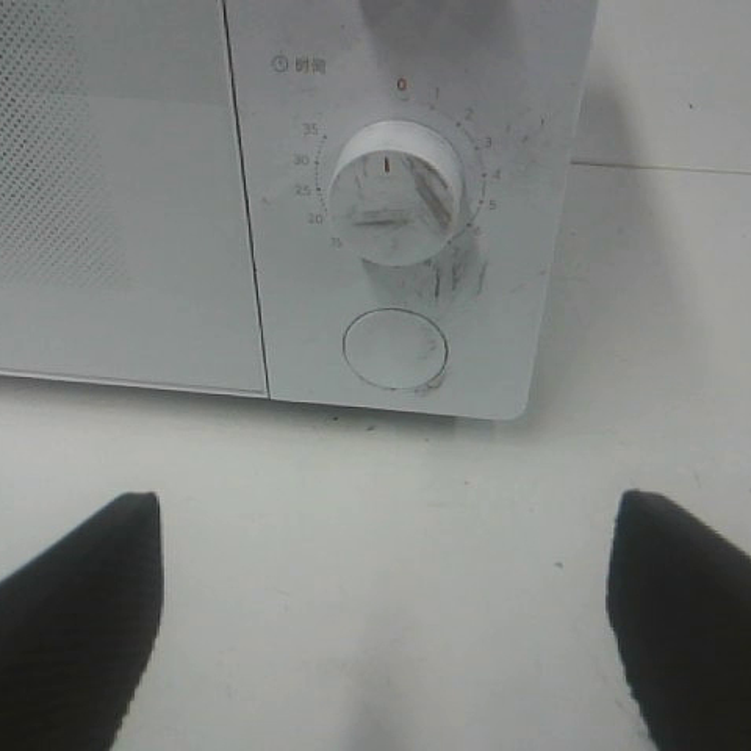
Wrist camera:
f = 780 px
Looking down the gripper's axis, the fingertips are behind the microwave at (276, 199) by 133 mm.
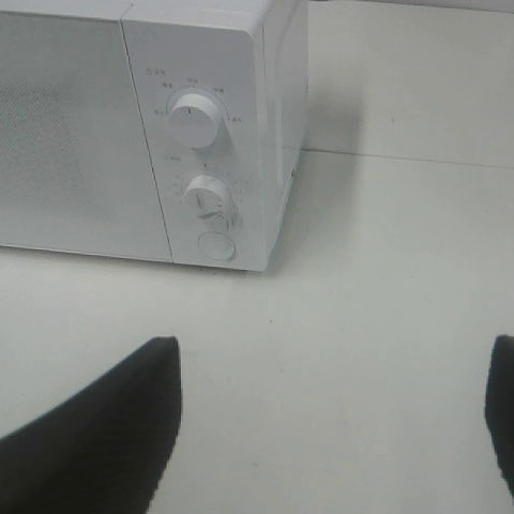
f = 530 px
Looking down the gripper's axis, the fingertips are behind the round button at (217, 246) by 371 mm.
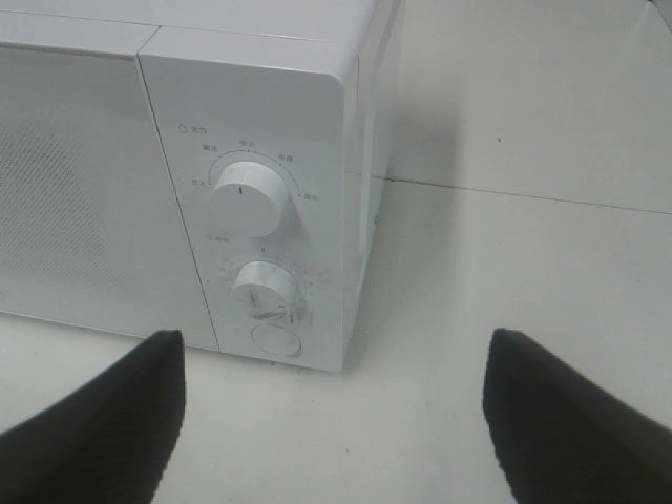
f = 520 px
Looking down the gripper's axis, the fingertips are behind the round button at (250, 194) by 143 mm.
